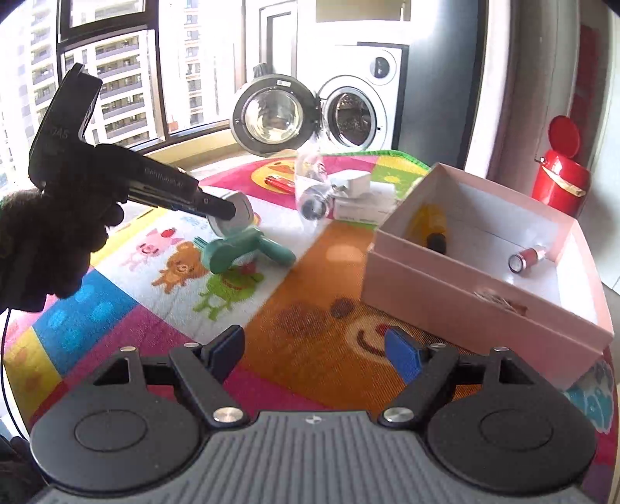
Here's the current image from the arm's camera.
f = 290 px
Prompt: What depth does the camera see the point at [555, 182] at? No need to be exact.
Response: 31 inches

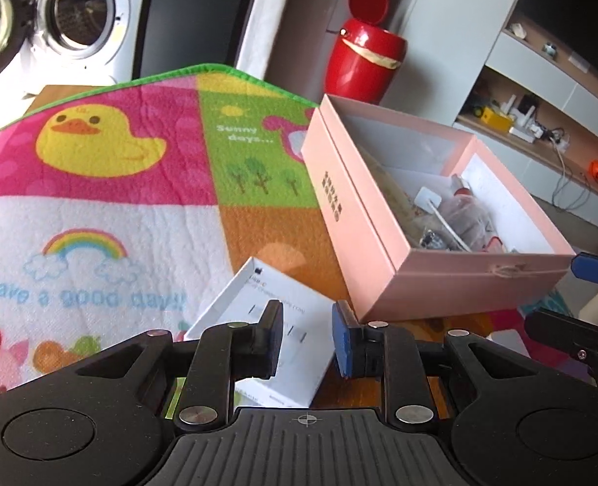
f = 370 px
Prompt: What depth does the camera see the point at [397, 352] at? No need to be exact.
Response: 3 inches

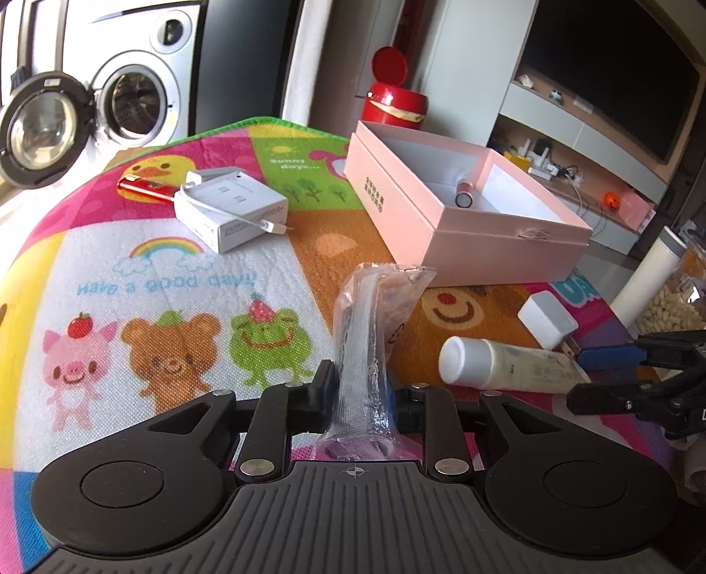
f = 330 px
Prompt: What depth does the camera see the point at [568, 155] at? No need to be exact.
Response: 74 inches

